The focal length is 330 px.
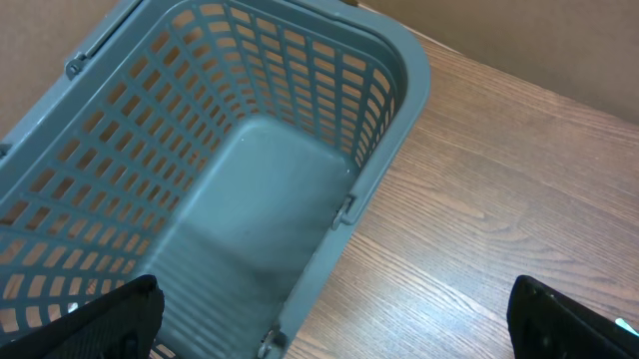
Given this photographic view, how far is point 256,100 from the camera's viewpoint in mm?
460

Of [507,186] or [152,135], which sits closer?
[152,135]

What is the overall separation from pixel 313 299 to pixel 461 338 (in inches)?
14.16

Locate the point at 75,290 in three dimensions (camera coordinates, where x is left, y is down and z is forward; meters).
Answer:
(0.300, 0.134, 0.391)

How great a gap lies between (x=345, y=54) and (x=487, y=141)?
360 millimetres

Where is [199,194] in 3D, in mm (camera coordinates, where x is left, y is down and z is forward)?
(179, 21, 477)

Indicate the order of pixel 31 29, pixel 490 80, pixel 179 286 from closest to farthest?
pixel 31 29, pixel 179 286, pixel 490 80

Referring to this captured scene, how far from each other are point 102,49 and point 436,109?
1.581 ft

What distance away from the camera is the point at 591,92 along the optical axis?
0.515 metres

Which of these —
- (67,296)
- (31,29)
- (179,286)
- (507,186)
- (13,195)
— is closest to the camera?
(13,195)

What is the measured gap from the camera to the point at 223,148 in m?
0.486

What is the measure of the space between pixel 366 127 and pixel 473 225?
0.250 metres

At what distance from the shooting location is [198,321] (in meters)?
0.425

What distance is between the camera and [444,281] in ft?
1.520

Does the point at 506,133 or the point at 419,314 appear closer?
the point at 419,314

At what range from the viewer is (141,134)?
0.317 m

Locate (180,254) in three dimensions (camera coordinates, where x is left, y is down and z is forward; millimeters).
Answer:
(198, 104, 453)

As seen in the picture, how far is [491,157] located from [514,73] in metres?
0.177

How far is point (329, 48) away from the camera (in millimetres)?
281

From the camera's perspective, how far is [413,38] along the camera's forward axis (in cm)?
22.5

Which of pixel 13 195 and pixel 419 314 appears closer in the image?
pixel 13 195

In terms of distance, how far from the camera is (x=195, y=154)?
43.2 cm

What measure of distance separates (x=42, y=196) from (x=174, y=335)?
0.242 metres
